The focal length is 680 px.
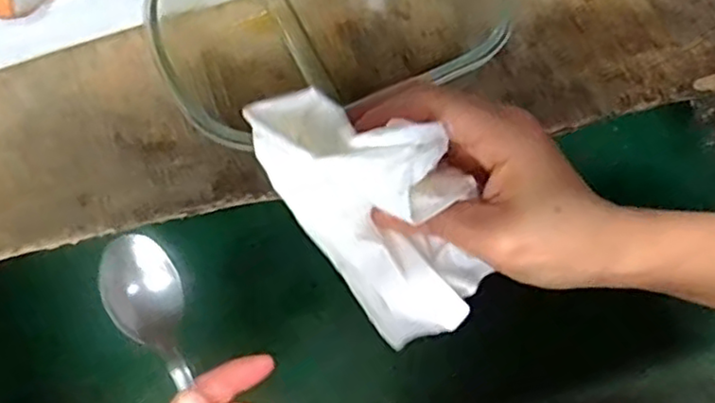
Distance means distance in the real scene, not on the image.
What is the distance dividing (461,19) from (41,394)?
46.7cm

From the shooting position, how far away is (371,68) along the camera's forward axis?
0.438m

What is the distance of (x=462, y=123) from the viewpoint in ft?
0.828

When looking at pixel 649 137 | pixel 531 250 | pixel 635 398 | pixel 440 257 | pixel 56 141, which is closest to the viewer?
pixel 531 250

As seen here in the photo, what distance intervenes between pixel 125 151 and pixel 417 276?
225 mm

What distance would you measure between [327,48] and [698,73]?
0.238 metres

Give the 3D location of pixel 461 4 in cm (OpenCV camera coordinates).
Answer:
(6.8, -13.0, 44.7)

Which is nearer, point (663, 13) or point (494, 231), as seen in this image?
point (494, 231)

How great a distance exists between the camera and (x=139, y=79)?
17.00 inches

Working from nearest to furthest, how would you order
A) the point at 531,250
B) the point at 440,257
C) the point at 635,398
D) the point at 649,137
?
1. the point at 531,250
2. the point at 440,257
3. the point at 635,398
4. the point at 649,137

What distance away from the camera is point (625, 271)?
0.269m

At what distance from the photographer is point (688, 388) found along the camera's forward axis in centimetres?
59.1

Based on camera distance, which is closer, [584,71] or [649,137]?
[584,71]

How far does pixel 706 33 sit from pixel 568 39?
89 millimetres

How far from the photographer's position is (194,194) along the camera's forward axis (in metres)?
0.406

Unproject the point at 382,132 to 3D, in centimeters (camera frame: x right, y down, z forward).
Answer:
(0.9, -2.5, 24.3)

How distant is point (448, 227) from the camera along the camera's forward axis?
0.871ft

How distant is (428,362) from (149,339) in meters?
0.360

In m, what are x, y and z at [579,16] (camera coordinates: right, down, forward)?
(0.150, -0.125, 0.457)

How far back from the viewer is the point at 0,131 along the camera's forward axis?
423mm

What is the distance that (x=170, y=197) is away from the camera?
405 mm

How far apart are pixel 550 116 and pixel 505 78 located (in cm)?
3.8

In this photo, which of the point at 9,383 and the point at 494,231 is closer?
the point at 494,231
